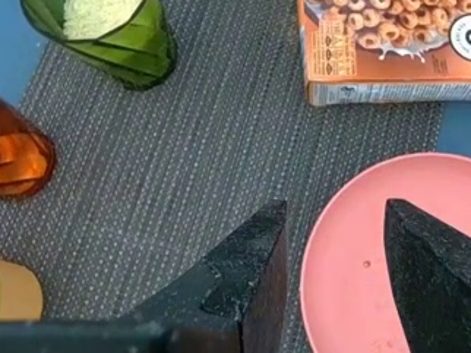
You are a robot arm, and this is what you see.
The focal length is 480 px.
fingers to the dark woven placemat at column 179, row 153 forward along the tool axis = 26.9 centimeters
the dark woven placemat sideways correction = 11.3 centimeters left
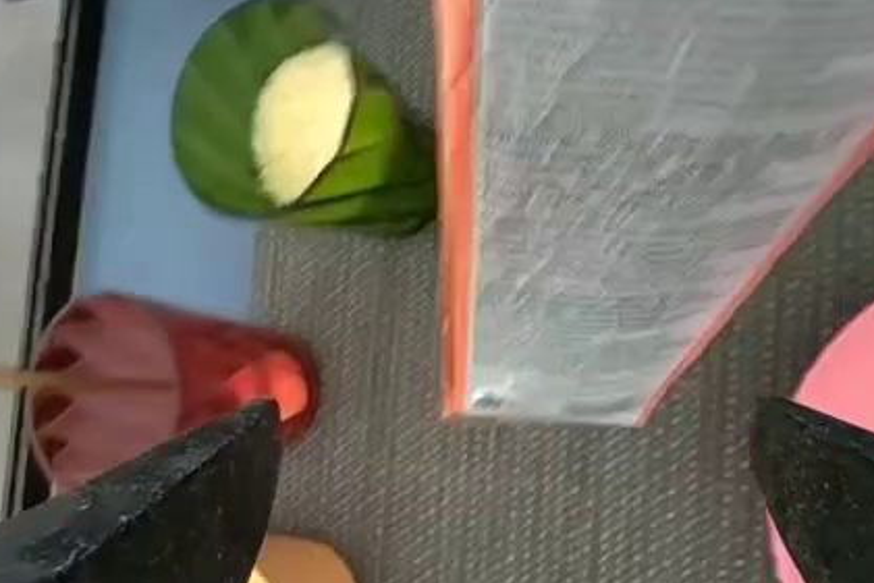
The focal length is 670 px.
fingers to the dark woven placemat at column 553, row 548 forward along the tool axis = 15.8 centimeters
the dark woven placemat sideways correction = 2.7 centimeters right
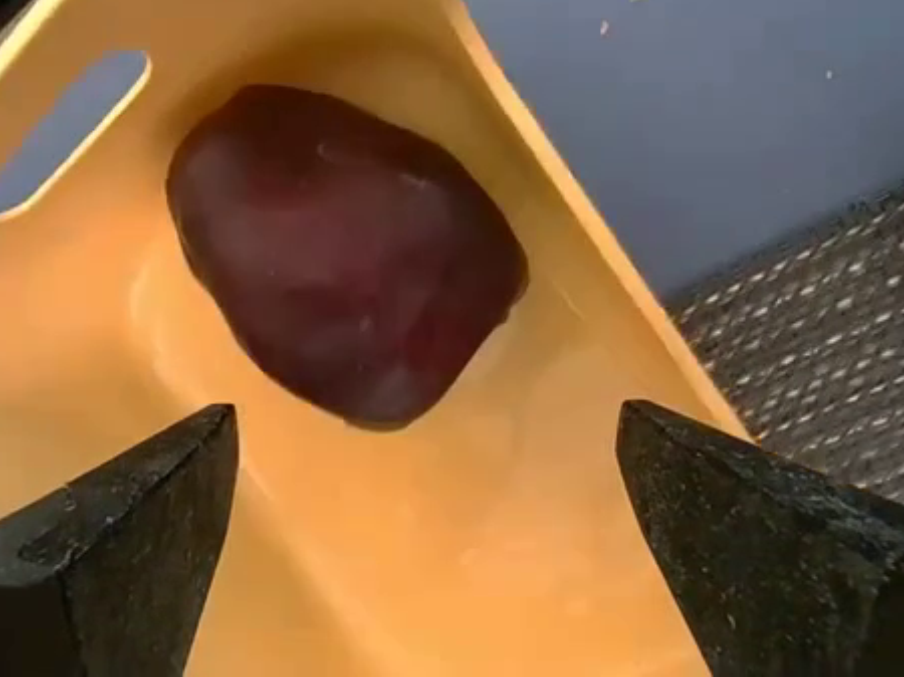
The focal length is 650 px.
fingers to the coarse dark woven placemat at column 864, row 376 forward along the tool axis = 3.6 centimeters
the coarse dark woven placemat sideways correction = 9.8 centimeters right
